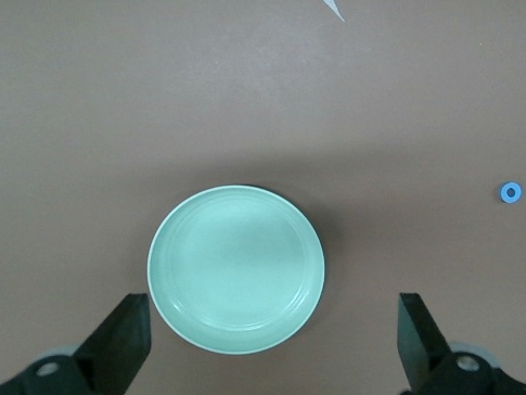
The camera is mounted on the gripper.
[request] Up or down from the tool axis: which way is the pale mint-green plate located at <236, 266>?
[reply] Down
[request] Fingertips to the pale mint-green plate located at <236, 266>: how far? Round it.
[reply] About 14 inches
